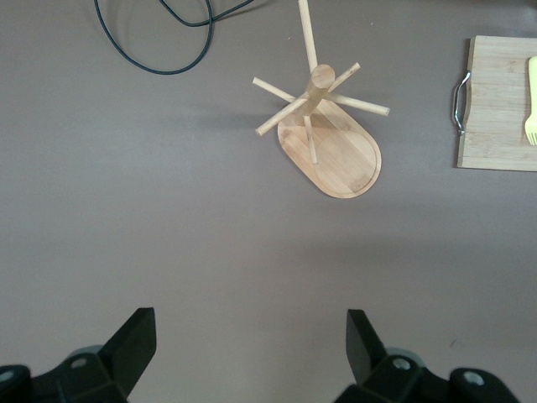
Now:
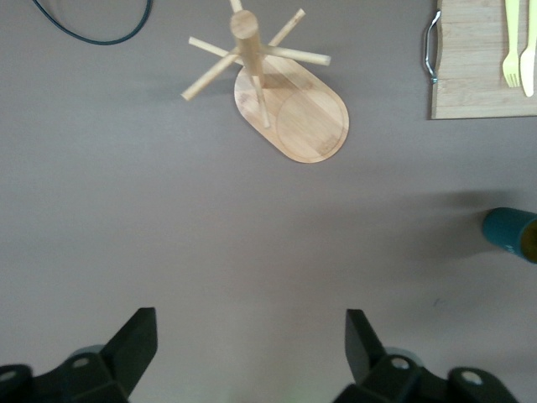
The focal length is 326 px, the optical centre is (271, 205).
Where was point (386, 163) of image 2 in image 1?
[412, 204]
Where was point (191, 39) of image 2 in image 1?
[255, 79]
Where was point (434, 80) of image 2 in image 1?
[461, 132]
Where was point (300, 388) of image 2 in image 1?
out of view
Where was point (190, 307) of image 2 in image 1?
[212, 329]
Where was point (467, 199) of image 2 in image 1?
[487, 244]
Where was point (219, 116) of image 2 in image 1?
[260, 147]
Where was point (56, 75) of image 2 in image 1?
[114, 98]
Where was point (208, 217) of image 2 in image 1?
[240, 242]
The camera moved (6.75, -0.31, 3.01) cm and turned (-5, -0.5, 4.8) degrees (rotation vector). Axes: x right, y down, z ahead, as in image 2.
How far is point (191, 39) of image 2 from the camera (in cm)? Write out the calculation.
Match in image 1: (255, 79)
Lens distortion: small
Corrected for the turn = (255, 79) rotated by (5, 0.5, -4.8) degrees = (245, 47)
Disparity in x = 245 - 191 = 54 px
Pixels from centre = 245 - 271 = -26 px
Depth = (focal length * move right - pixels from centre * move ahead) / disparity = (326 * 6.75 - (-26) * 3.01) / 54 = (2200.5 - (-78.26)) / 54 = 2278.76 / 54 = 42.2 cm
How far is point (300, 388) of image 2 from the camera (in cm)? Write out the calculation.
Match in image 1: out of view, so can't triangulate
Depth: about 69.1 cm
